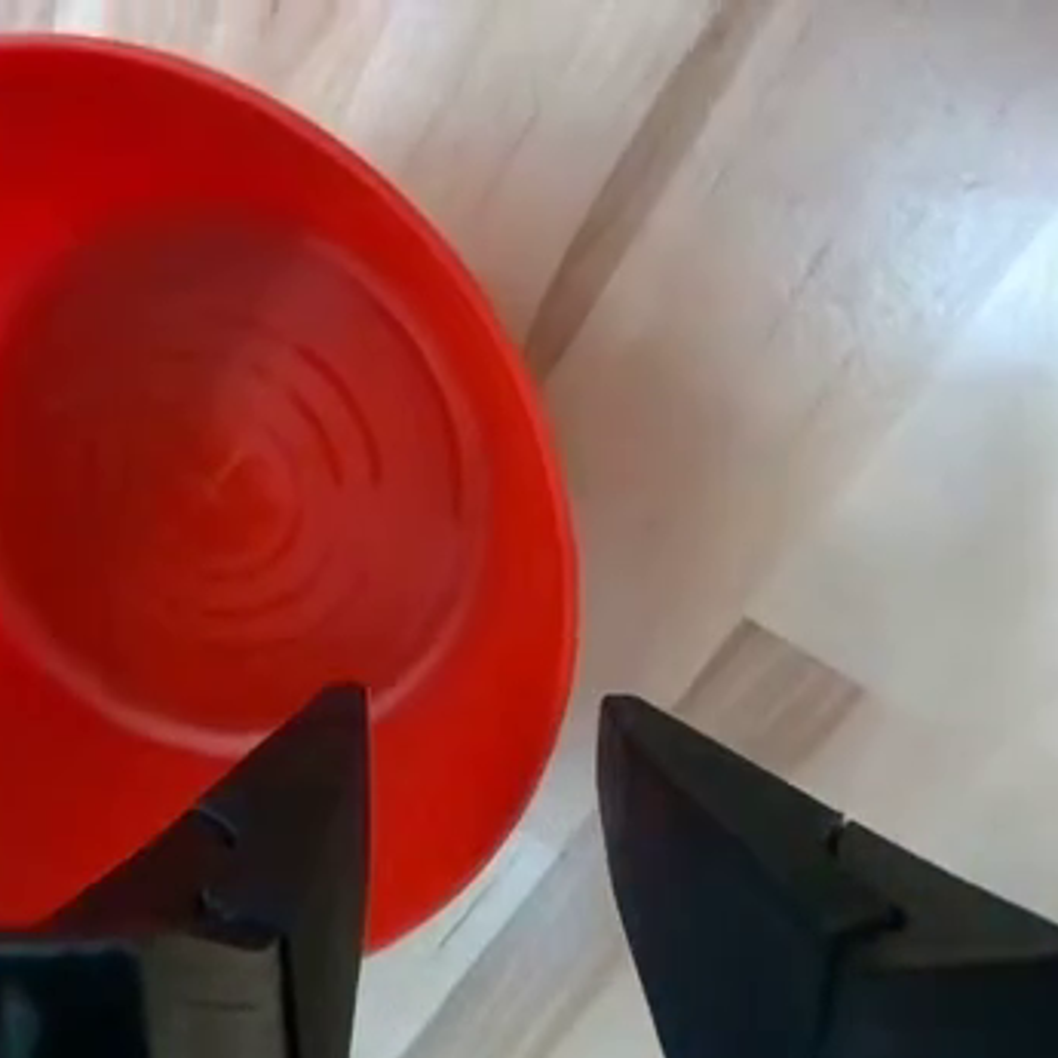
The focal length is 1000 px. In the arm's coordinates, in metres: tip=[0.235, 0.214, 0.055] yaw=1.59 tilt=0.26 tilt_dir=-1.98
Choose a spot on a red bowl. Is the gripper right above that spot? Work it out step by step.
Red bowl: pixel (105, 461)
Spot straight below the gripper: (508, 703)
Gap right in the picture ≈ -0.068 m
Gap up in the picture ≈ 0.023 m
Picture right, in the arm's axes = (cos(yaw), sin(yaw)) = (cos(1.59), sin(1.59)) = (-0.019, 1.000)
Picture up, in the arm's axes = (-sin(yaw), cos(yaw)) = (-1.000, -0.019)
Move = gap right × picture right + gap up × picture up = -0.068 × (-0.019, 1.000) + 0.023 × (-1.000, -0.019) = (-0.022, -0.068) m
New position = tip + move = (0.235, 0.214) + (-0.022, -0.068) = (0.213, 0.146) m
Length of the move = √((-0.022)² + (-0.068)²) = 0.071 m
Lined up (within 0.02 m)? 0.071 ≥ 0.02, so no
